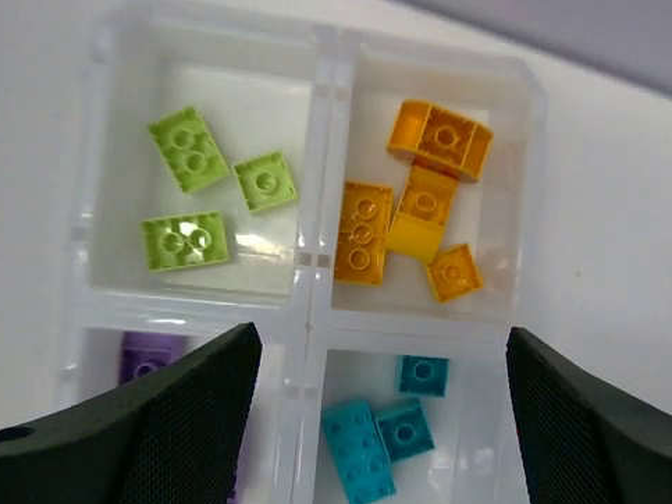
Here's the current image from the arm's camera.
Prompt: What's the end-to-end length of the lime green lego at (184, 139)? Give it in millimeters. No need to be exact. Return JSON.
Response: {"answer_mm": 47}

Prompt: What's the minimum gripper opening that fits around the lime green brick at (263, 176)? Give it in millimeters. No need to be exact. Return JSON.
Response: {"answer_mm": 30}

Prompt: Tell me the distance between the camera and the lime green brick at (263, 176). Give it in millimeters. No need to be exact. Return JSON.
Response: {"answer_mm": 342}

